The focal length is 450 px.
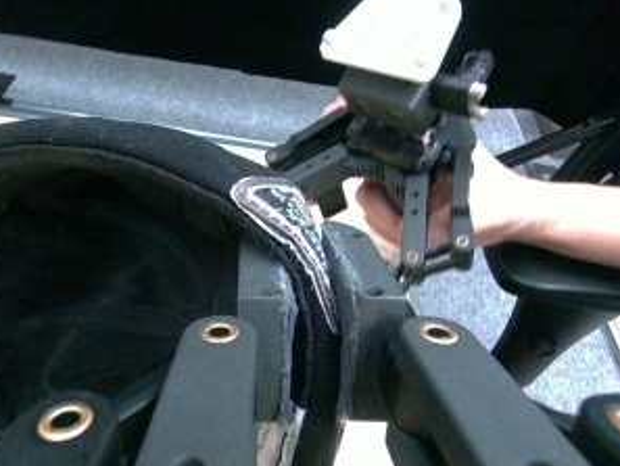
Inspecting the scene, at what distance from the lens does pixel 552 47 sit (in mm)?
1134

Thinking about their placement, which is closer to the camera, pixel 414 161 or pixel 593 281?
pixel 414 161

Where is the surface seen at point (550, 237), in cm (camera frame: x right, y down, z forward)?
(16.4, 0.3, 33.0)

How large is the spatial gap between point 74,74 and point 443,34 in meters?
1.557

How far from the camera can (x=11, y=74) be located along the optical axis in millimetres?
1363

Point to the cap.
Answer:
(78, 253)

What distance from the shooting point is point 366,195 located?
0.272 metres

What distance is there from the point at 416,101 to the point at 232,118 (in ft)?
4.394

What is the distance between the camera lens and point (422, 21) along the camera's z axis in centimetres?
20.1

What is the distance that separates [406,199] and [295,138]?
0.248 ft

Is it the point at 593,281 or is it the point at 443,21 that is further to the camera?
the point at 593,281

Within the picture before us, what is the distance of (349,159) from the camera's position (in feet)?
0.810

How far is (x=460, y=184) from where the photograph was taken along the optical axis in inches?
8.64

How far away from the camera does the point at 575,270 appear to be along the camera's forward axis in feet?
1.218

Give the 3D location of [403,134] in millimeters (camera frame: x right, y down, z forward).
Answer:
(47, -50, 235)

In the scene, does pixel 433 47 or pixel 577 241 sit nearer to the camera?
pixel 433 47

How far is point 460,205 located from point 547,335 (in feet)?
1.031

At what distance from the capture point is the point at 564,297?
1.197ft
